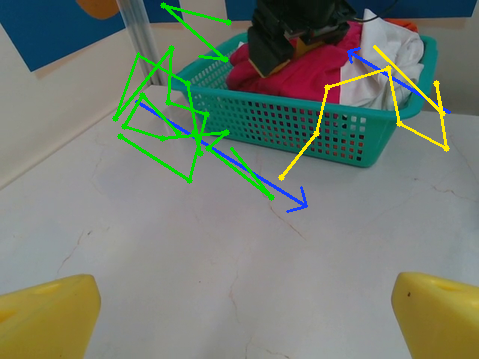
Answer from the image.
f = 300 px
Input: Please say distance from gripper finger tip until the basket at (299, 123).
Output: about 0.323m
